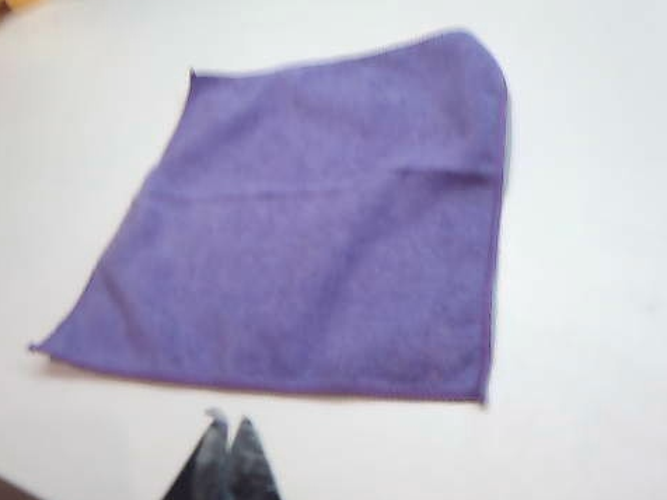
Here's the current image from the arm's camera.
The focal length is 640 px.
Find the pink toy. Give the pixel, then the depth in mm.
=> No pink toy visible.
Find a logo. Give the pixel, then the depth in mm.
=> Not in this picture.
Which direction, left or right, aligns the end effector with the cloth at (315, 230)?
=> Right.
